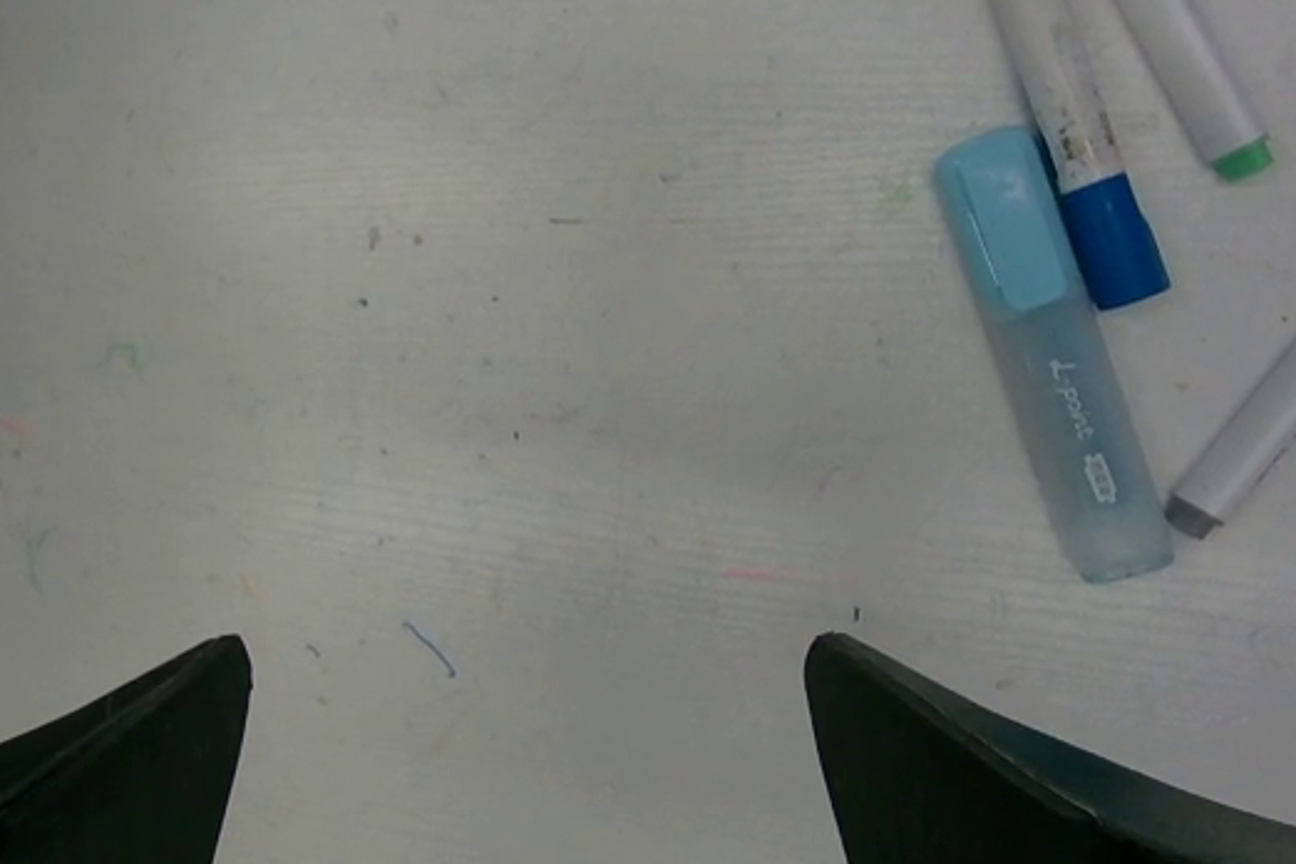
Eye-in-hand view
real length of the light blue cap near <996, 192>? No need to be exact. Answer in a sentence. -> That's around 4 centimeters.
